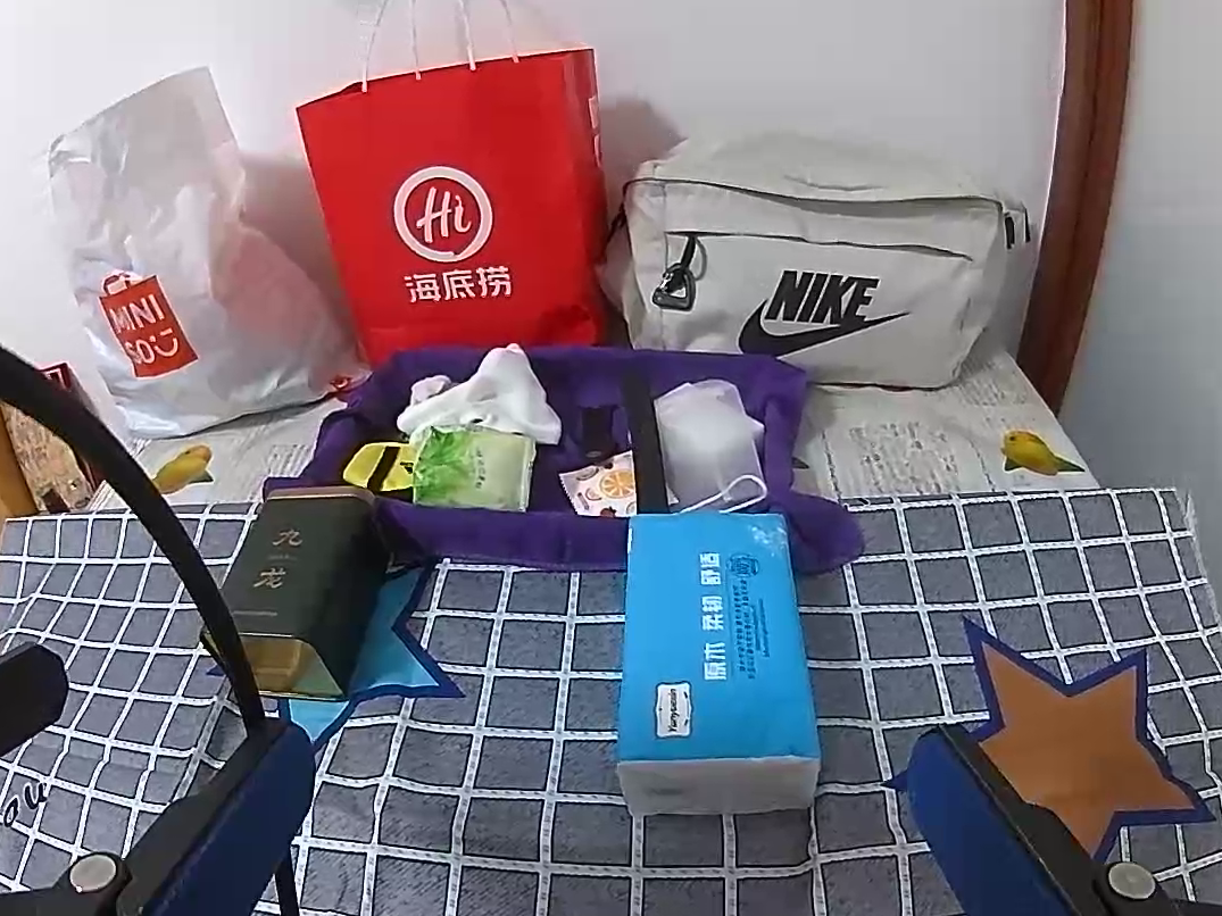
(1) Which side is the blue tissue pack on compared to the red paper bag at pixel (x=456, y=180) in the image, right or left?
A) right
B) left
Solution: A
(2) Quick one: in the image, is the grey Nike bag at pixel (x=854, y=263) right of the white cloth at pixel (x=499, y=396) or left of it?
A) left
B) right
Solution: B
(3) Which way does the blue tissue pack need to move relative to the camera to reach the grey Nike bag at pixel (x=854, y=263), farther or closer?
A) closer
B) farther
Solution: B
